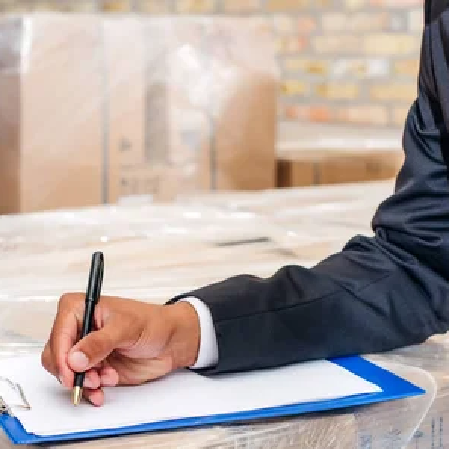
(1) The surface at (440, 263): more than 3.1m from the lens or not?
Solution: Nope
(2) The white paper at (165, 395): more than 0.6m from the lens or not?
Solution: Yep
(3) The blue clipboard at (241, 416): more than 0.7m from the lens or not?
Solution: Yep
